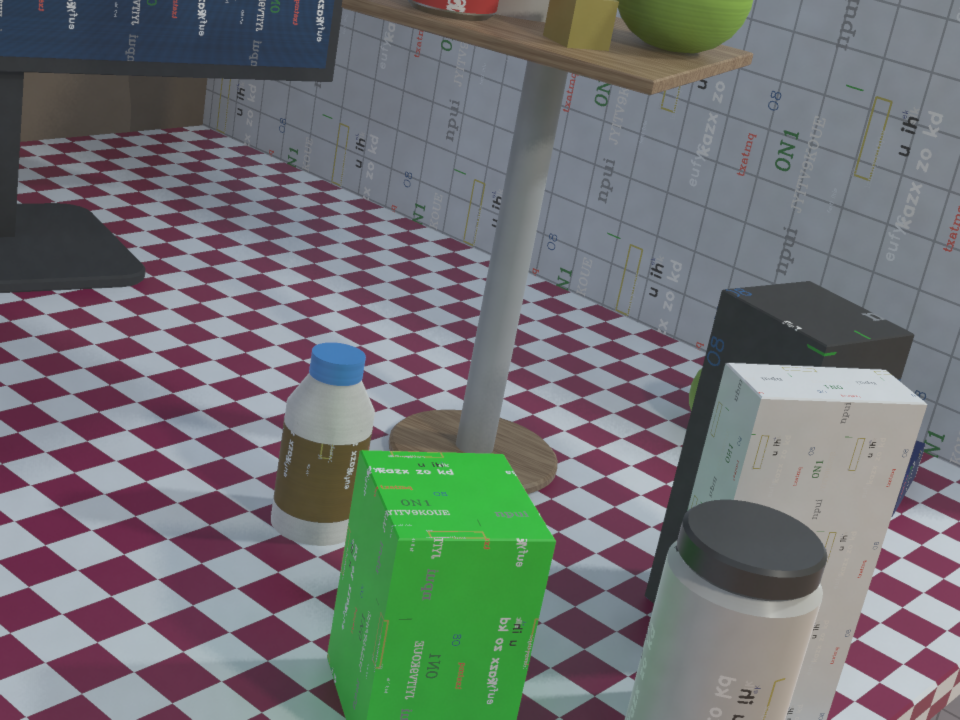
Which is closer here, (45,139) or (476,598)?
(476,598)

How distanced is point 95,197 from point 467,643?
793 mm

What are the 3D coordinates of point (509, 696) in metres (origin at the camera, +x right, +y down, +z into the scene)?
(0.014, 0.155, 0.686)

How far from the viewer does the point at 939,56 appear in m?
1.060

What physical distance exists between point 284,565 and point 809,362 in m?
0.305

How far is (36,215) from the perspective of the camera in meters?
1.232

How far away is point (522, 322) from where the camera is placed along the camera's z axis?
4.030 ft

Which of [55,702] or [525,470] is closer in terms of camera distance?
[55,702]

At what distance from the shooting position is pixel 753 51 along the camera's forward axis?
115.5cm

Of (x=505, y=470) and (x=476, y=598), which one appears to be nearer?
(x=476, y=598)

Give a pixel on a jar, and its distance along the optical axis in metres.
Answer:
(730, 616), 0.620 metres

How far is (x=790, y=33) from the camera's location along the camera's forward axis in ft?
3.714

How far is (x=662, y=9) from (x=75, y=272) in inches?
20.87

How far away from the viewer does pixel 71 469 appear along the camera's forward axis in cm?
87.8

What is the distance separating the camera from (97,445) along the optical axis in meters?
0.910

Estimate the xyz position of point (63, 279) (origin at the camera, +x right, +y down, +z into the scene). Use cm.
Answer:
(-31.3, -6.1, 111.8)

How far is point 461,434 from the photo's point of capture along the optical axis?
38.20 inches

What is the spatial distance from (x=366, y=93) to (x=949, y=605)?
774 millimetres
